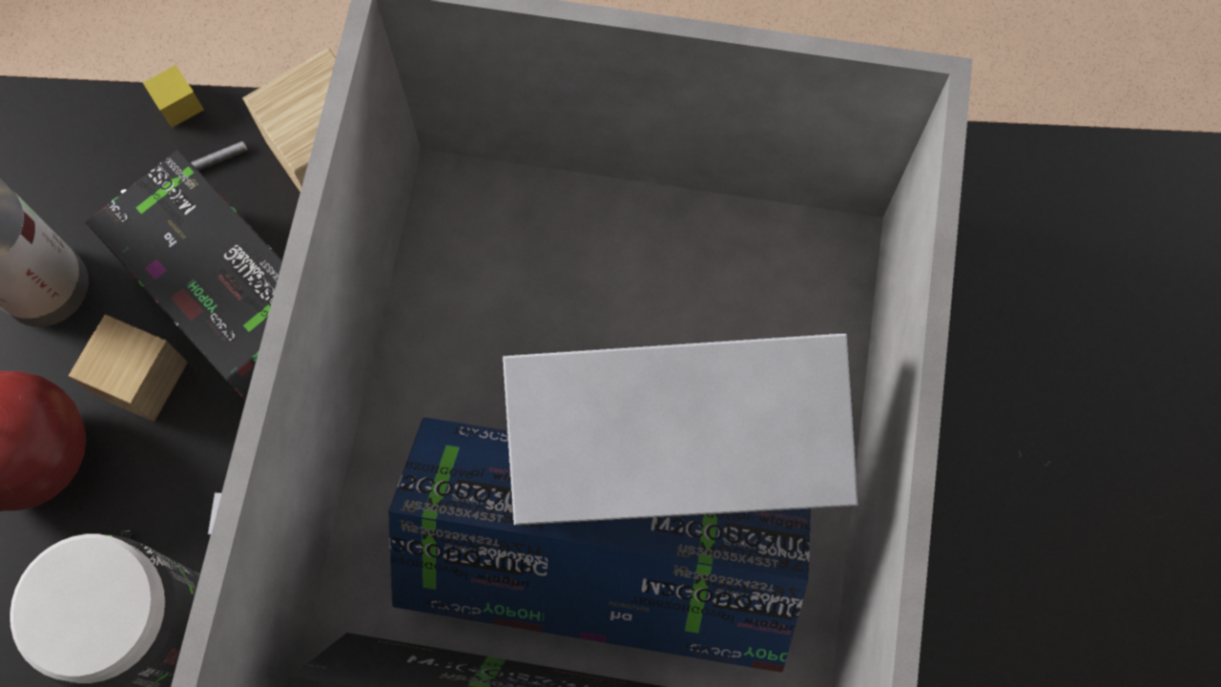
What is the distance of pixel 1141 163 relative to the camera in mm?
805

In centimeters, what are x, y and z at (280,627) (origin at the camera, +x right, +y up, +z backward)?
(-16.3, -14.0, -65.8)

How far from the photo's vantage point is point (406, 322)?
30.33 inches

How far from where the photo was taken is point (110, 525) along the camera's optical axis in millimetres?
737

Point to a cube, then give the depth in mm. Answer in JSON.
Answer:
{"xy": [129, 367], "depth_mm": 725}

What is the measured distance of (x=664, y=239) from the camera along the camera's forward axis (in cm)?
78.6

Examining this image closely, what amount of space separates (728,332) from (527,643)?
8.21 inches

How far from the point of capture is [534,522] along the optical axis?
23.52 inches

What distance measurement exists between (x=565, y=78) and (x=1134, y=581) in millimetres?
410

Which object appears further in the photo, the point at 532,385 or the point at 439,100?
the point at 439,100

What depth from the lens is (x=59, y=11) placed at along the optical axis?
1.913m

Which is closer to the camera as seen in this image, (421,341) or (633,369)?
(633,369)

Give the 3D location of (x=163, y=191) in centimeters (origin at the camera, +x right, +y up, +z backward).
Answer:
(-24.0, 8.2, -71.5)

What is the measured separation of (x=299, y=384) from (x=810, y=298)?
0.306m

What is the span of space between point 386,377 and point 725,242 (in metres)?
0.212

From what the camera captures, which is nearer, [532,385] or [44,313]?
[532,385]

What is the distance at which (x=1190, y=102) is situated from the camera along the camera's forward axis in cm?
186.0

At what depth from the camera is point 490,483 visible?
0.657 meters
